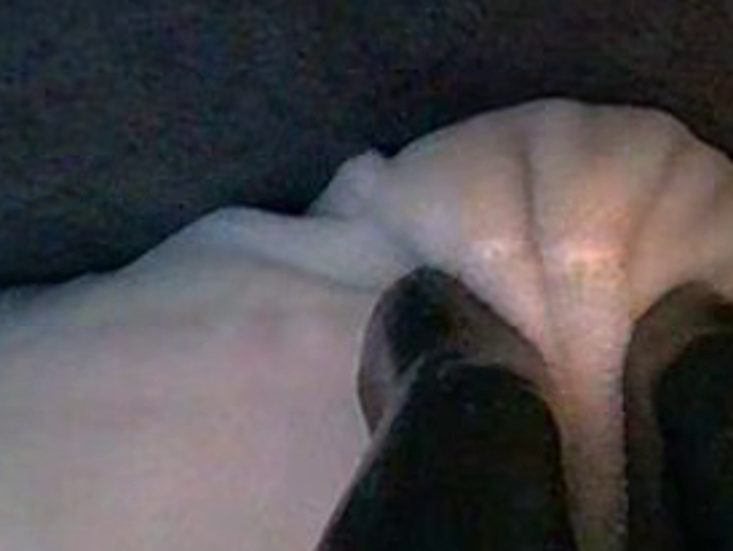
1. I need to know: is the point at 472,260 over 20 cm from the camera?
A. Yes
B. No
B
2. I need to know: is the point at 191,341 over 7.1 cm from the camera?
A. No
B. Yes
B
3. I need to know: is the point at 699,351 over 11 cm from the camera?
A. No
B. Yes
A
4. I need to know: is the point at 132,370 over 24 cm from the camera?
A. No
B. Yes
A
5. I need to know: is the point at 632,346 over 12 cm from the camera?
A. No
B. Yes
A
